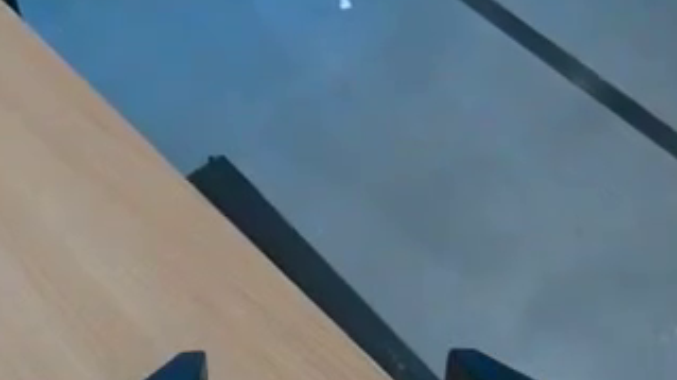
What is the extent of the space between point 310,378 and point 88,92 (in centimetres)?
17.2

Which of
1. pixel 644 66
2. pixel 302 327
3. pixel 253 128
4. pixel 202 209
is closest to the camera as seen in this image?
pixel 302 327

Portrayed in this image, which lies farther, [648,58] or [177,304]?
[648,58]

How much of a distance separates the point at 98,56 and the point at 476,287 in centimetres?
100.3

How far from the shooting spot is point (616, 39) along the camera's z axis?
187.8cm

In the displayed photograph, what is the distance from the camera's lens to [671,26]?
193.0 cm

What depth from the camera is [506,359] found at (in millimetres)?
1352

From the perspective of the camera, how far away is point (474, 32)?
1818 mm

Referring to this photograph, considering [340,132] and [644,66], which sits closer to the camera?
[340,132]

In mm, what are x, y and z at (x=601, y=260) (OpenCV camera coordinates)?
(554, 153, 1511)

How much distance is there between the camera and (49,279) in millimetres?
273

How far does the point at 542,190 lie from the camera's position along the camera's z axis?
1.59m

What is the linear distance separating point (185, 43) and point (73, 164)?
1421 mm

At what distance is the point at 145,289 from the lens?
279mm

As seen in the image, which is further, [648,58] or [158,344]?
[648,58]

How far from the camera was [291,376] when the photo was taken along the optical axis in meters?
0.27

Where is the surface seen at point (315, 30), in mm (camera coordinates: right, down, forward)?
(-63, -387, 1744)

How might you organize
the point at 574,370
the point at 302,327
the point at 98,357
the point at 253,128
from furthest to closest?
the point at 253,128
the point at 574,370
the point at 302,327
the point at 98,357

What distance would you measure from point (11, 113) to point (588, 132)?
157.0 centimetres

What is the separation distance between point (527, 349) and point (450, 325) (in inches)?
6.14

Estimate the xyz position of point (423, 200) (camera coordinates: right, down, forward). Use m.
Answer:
(0.180, 0.027, 1.525)

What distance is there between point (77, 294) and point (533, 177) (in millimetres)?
1436

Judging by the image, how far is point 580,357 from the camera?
137.9cm
